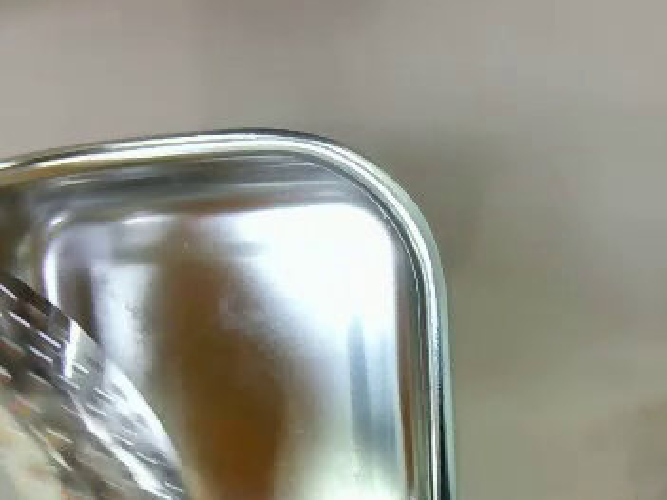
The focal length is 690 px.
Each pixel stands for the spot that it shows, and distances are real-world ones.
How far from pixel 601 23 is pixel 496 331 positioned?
15.6cm

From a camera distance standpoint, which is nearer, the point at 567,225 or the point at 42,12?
the point at 567,225

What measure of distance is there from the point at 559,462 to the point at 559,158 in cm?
14.7

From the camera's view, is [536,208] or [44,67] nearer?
[536,208]

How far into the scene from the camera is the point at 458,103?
1.026 ft

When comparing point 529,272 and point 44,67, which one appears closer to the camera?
point 529,272

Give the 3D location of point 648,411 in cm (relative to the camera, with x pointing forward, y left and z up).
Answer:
(30.2, -15.3, -7.6)

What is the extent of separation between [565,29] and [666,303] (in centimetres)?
13.8

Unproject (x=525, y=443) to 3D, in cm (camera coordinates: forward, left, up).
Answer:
(31.5, -9.3, -9.3)

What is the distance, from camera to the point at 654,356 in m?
0.300

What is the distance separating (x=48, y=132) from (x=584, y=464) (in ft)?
1.092

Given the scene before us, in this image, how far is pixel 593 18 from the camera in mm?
297

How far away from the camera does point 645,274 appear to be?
11.78 inches

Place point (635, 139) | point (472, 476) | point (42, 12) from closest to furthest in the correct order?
point (635, 139)
point (472, 476)
point (42, 12)

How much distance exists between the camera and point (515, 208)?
31.0 cm

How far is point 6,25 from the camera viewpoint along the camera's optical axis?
36.0 centimetres

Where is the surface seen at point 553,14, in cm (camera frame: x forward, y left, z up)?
(30.0, -10.0, 11.4)

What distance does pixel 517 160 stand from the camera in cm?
30.9

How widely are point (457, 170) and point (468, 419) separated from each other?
12.0 cm

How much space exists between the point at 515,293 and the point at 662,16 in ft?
0.503

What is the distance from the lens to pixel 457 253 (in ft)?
1.041

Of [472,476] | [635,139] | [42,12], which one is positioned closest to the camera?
[635,139]

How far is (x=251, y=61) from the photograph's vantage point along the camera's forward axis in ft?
1.087
